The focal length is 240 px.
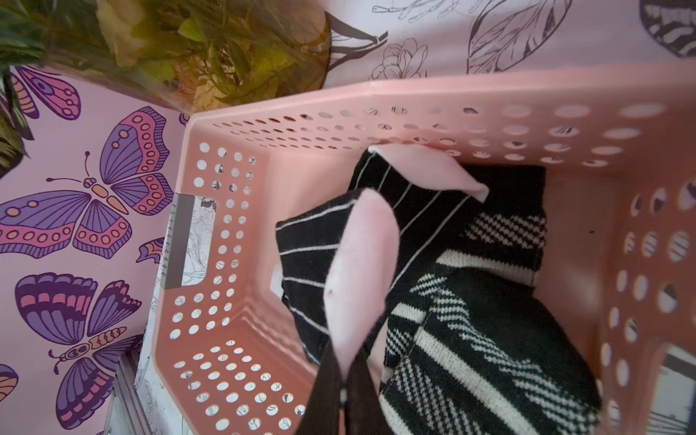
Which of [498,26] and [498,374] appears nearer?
[498,374]

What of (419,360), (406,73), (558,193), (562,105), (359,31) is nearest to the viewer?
(562,105)

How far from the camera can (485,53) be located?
0.157 meters

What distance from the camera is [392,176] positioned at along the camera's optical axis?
16.3 cm

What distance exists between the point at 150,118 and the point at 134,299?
0.338 metres

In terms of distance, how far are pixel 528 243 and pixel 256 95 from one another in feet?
0.750

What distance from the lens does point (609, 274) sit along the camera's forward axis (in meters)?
0.108

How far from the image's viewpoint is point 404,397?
0.145 m

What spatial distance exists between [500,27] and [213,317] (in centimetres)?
32.6

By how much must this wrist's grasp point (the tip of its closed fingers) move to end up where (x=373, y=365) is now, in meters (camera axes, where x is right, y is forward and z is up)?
(0.023, 0.085, -0.054)

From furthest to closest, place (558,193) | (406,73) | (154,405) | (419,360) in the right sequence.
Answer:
(154,405) → (406,73) → (419,360) → (558,193)

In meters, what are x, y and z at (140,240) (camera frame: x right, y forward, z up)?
(-0.391, 0.474, -0.050)

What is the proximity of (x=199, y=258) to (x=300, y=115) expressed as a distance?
0.166m

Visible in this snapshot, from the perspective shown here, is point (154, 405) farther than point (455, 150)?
Yes

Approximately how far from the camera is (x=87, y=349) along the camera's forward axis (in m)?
0.460

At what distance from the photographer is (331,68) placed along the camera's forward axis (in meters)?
0.232

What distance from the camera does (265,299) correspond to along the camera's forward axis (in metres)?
0.257

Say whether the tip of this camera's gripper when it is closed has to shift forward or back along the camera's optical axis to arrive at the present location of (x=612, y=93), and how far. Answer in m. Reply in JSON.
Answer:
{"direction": "back", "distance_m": 0.028}

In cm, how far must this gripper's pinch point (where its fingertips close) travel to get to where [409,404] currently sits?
8.2

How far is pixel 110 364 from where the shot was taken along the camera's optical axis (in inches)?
19.67

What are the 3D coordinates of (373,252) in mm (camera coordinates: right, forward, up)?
(11, 85, -13)

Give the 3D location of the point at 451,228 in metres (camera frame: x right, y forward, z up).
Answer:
(0.063, 0.139, -0.008)

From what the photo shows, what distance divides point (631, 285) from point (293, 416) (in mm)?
207

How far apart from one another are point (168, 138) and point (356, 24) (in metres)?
0.421

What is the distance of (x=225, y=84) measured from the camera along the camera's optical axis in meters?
0.194

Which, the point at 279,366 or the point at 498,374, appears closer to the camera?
the point at 498,374

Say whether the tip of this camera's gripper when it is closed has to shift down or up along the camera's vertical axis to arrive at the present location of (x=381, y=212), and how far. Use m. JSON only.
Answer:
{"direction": "up", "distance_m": 0.051}
